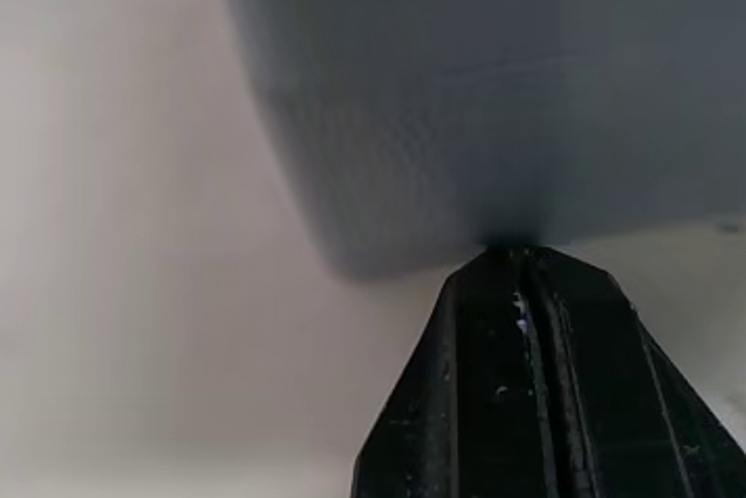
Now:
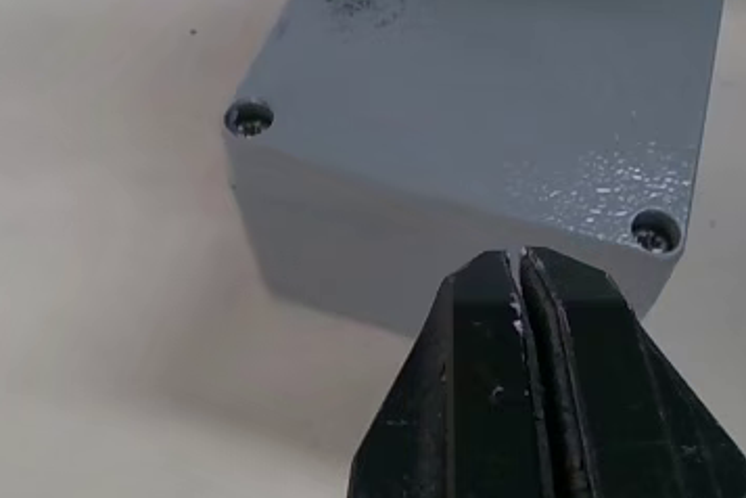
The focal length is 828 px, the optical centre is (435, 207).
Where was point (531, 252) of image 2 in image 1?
on the gripper
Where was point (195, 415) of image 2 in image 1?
[191, 434]
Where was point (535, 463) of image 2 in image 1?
on the gripper
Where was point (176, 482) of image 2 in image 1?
out of view
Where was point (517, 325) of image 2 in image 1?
on the gripper
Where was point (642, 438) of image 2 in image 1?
on the gripper
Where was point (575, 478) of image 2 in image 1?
on the gripper
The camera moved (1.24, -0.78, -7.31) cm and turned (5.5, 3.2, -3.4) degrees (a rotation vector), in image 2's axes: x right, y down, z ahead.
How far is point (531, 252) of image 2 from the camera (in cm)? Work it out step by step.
In image 1: it moves with the camera, so can't triangulate
Depth ~ 9.0 cm
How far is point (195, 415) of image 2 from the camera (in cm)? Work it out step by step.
In image 1: (191, 434)
Lens distortion: small
With the camera's turn undone = (191, 434) rotated by (-5.5, -3.2, 3.4) degrees = (115, 510)
Shift in y = 510 - 415 = 95 px
Pixels from centre = 510 - 207 = 303 px
Depth = (focal length * move down - pixels from centre * move ahead) / shift = (828 * (-0.78) - 303 * (-7.31)) / 95 = (-645.84 - (-2214.93)) / 95 = 1569.09 / 95 = 16.5 cm
